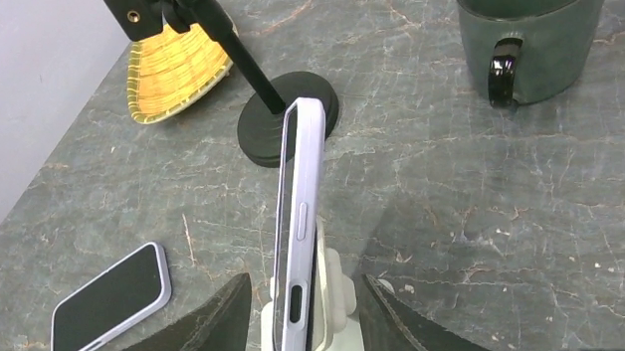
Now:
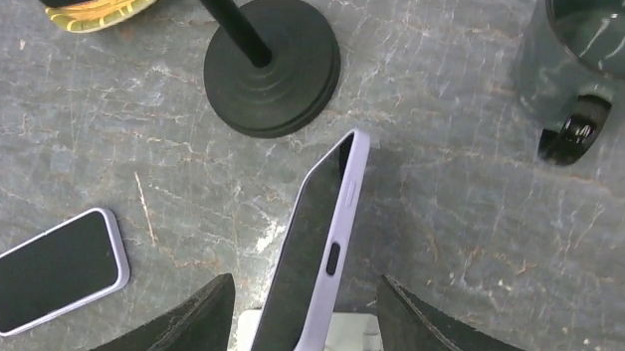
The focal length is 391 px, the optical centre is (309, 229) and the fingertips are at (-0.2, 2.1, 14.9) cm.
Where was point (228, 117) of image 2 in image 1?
[253, 153]
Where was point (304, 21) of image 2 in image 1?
[309, 81]
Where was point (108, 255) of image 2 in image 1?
[155, 276]
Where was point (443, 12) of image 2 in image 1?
[410, 57]
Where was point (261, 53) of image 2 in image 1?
[278, 104]
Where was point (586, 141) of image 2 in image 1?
[507, 74]
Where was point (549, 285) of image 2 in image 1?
[545, 223]
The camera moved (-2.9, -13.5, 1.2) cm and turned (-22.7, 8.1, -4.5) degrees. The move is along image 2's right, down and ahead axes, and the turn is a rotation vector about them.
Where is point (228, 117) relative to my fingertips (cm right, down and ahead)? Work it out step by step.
In image 1: (253, 153)
Lens distortion: small
Corrected for the turn = (253, 153) rotated by (22.7, -8.1, 4.5) degrees = (193, -46)
Shift in y = -46 - 117 = -163 px
Pixels from centre = -46 - 229 = -275 px
Depth = (focal length × move down - pixels from centre × move ahead) / shift = (391 × (-13.5) - (-275) × 1.2) / (-163) = (-5278.5 - (-330)) / (-163) = -4948.5 / (-163) = 30.4 cm
Right of the camera = (x - centre x) × depth / focal length = (228 - 309) × 30.4 / 391 = -6.3 cm
Down from the camera = (y - centre y) × depth / focal length = (117 - 229) × 30.4 / 391 = -8.7 cm
From the fingertips = (right, down, depth) - fingertips = (-6.3, -8.7, 30.4) - (-0.2, 2.1, 14.9) = (-6.1, -10.8, 15.5) cm
If I closed now, would that point be between the fingertips? no
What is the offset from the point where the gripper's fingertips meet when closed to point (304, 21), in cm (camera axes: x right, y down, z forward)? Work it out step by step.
In image 1: (309, 81)
Lens distortion: small
Corrected for the turn = (309, 81) rotated by (22.7, -8.1, 4.5) degrees = (267, -146)
Shift in y = -146 - 21 = -167 px
Pixels from centre = -146 - 229 = -375 px
Depth = (focal length × move down - pixels from centre × move ahead) / shift = (391 × (-13.5) - (-375) × 1.2) / (-167) = (-5278.5 - (-450)) / (-167) = -4828.5 / (-167) = 28.9 cm
Right of the camera ≈ -0.4 cm
Down from the camera ≈ -15.6 cm
From the fingertips = (right, down, depth) - fingertips = (-0.4, -15.6, 28.9) - (-0.2, 2.1, 14.9) = (-0.2, -17.7, 14.0) cm
If I closed now, would that point be between the fingertips? no
